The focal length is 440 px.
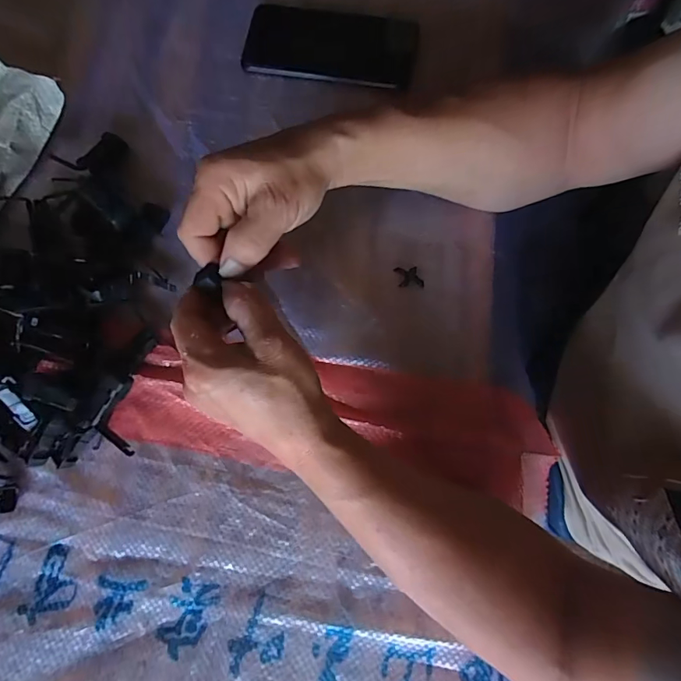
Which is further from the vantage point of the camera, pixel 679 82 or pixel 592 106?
pixel 592 106

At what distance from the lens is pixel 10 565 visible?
0.341 meters

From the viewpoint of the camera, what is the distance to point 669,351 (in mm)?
249

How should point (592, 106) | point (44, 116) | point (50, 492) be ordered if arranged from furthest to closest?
point (44, 116) > point (50, 492) > point (592, 106)

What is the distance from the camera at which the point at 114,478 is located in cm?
35.1

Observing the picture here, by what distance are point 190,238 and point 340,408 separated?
0.171m

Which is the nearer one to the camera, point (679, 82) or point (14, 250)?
point (679, 82)

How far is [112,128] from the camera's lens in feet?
1.337

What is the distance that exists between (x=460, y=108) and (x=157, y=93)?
0.290 m

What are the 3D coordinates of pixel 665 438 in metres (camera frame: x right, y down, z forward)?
(0.196, 0.059, 0.266)

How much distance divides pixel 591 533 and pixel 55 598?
18.52 inches

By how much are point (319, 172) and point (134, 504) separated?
28.6 cm

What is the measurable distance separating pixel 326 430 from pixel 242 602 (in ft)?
0.556

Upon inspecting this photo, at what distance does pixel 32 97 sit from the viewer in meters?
0.387

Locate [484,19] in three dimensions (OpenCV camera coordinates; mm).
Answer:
(158, -353, 486)

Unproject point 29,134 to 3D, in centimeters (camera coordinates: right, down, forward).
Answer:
(-27.9, -18.5, 39.7)

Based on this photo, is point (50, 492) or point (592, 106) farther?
point (50, 492)

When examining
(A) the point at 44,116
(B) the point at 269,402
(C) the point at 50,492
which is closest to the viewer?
(B) the point at 269,402

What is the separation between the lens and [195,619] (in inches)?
12.94

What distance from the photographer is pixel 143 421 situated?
362mm

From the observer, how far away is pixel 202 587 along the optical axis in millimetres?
333

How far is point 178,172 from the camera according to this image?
1.331 feet

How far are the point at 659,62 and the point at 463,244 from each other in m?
0.168
